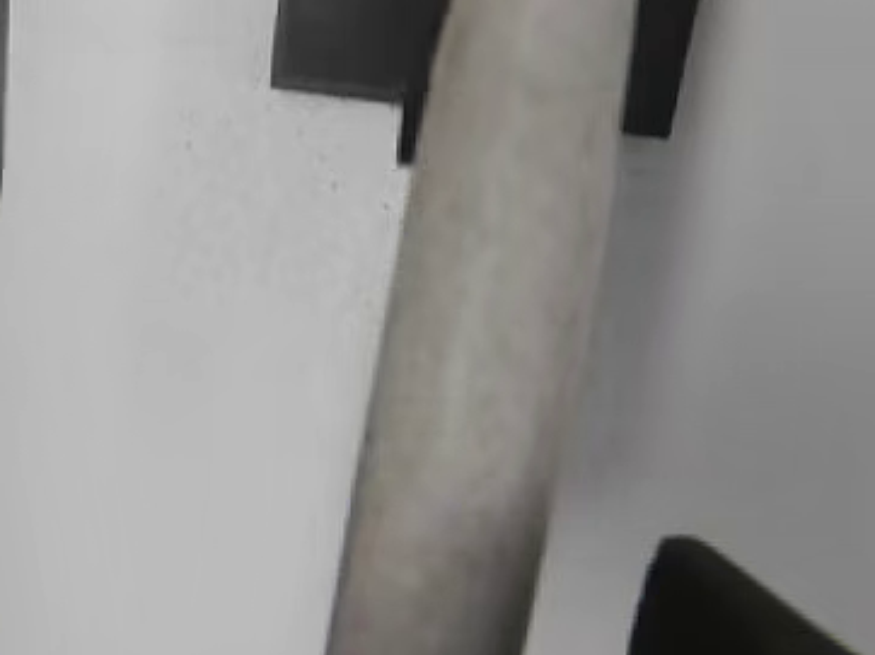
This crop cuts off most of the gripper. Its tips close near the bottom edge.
the grey knife horizontal offset from tool tip (cm): 1.5 to the right
Cam-frame fingertip up/down to face the grey knife: up
depth to the grey knife (cm): 9.5
